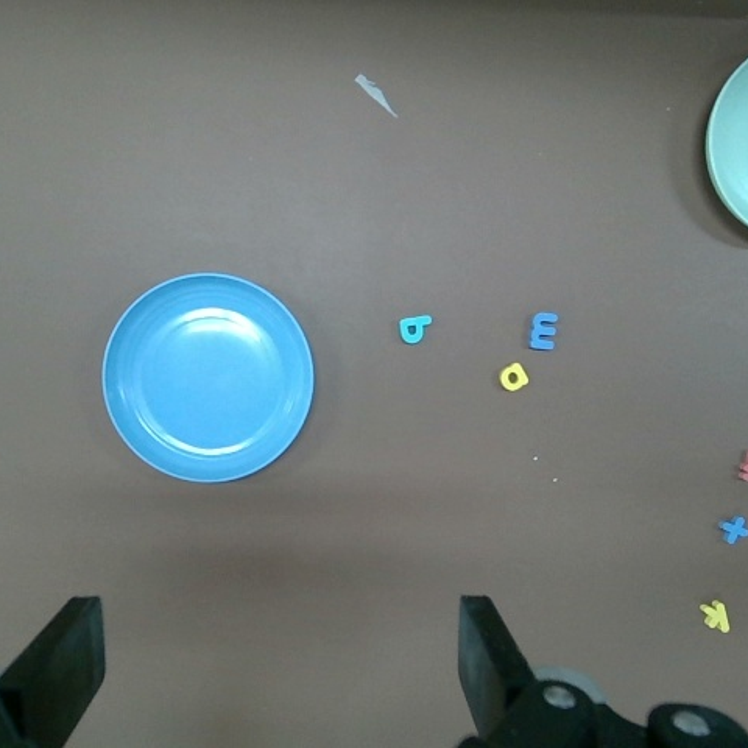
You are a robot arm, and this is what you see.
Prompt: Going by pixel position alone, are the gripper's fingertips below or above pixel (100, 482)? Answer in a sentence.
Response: The gripper's fingertips appear below pixel (100, 482) in the photo.

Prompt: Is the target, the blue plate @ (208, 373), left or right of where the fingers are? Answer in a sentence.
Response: To center on the blue plate @ (208, 373), the arm must translate left.

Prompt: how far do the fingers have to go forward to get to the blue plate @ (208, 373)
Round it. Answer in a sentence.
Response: Along where the gripper points, the separation between its tips and the blue plate @ (208, 373) is 43 centimetres.

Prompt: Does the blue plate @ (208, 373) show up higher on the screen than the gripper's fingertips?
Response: Yes.

